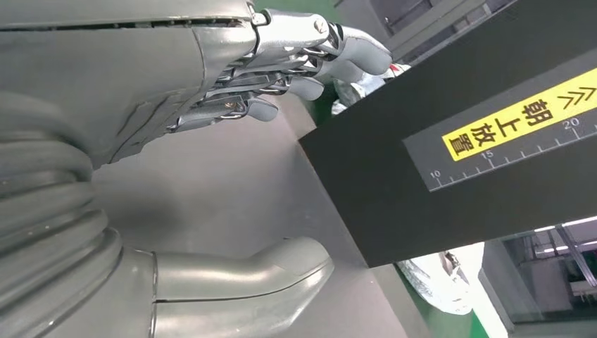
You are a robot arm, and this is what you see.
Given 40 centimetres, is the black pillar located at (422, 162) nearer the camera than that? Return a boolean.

true

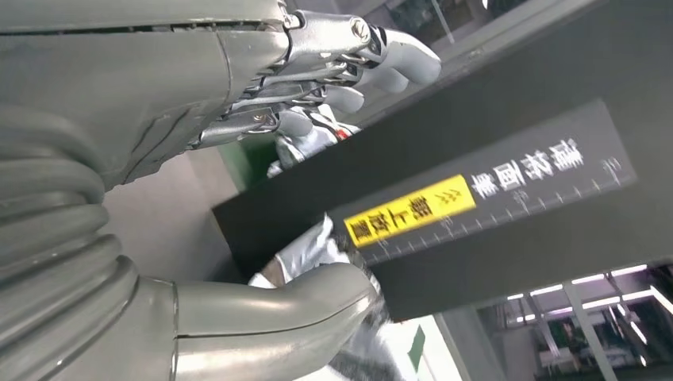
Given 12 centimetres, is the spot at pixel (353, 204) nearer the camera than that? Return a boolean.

false

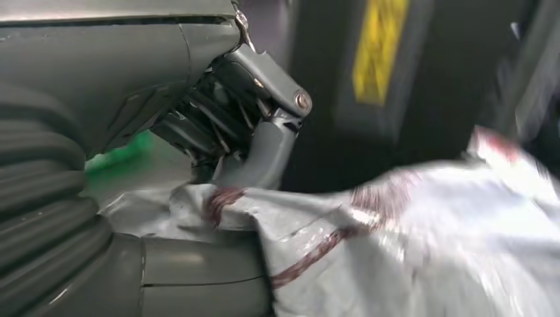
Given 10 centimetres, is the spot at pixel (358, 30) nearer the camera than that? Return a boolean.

false

